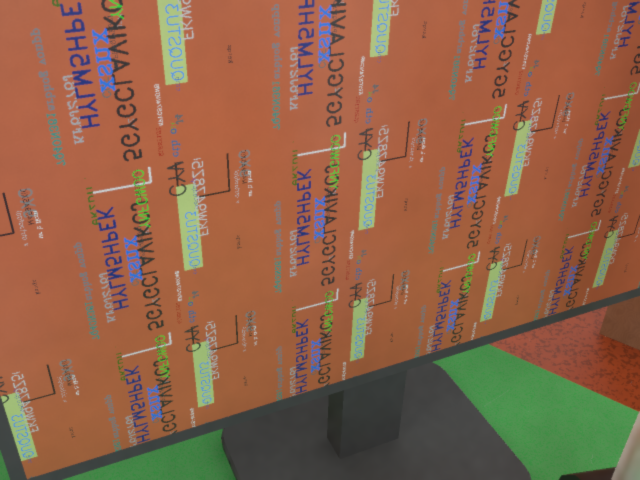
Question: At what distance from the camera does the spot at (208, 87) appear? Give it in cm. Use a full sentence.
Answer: The spot at (208, 87) sits 35.6 cm from the camera.

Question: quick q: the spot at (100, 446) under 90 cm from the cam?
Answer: Yes

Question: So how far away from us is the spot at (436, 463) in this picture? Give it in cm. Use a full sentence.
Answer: Seen from the camera, the spot at (436, 463) lies at a depth of 58.2 cm.

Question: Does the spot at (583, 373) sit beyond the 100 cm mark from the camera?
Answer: Yes

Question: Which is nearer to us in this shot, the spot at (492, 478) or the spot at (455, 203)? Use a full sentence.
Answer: Between the spot at (492, 478) and the spot at (455, 203), the lens is nearest to the spot at (455, 203).

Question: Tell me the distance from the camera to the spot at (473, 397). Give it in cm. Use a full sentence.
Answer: Along the camera's viewing axis, the spot at (473, 397) is 65.8 cm out.

